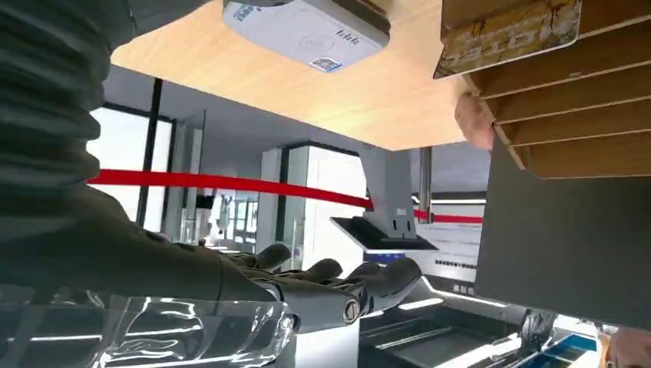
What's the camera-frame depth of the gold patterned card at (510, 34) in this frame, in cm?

~13.6 centimetres

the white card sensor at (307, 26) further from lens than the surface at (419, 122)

no

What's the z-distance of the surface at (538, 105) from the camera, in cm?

~19.8 centimetres

